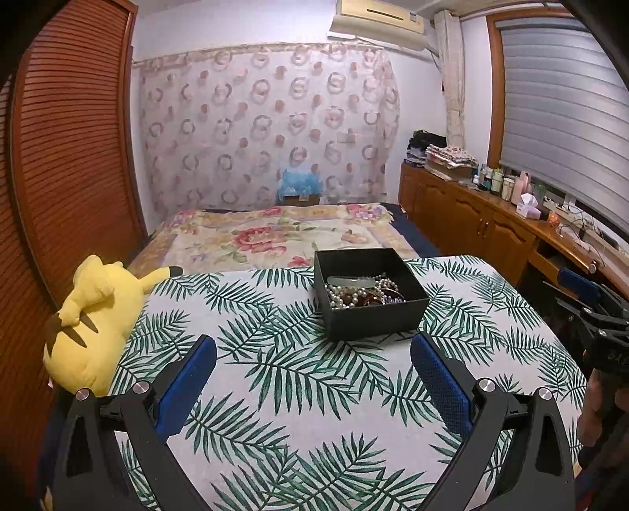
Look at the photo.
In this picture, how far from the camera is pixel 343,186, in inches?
83.3
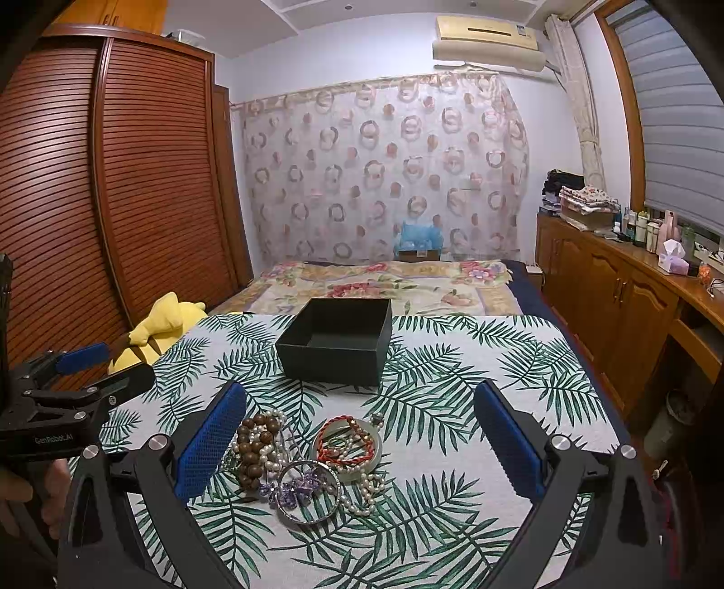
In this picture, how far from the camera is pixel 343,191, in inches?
82.1
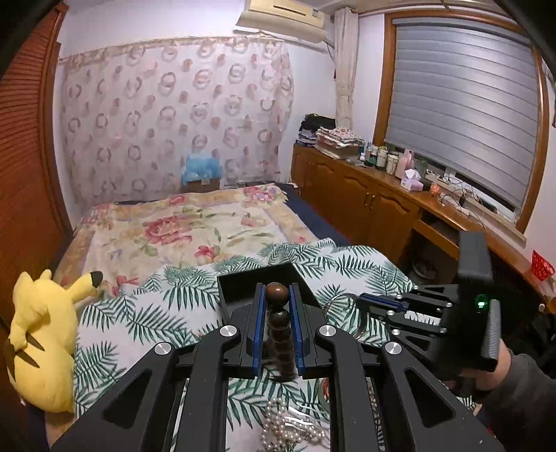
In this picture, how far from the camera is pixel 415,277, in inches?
52.3
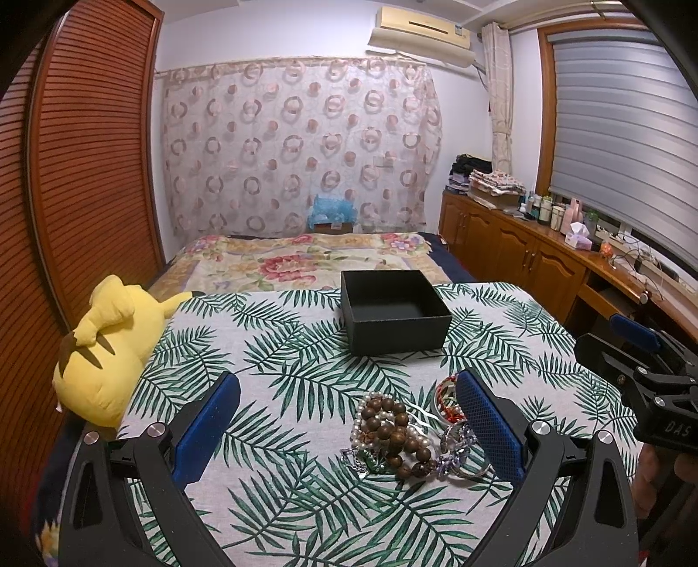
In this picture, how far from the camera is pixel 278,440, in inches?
9.0
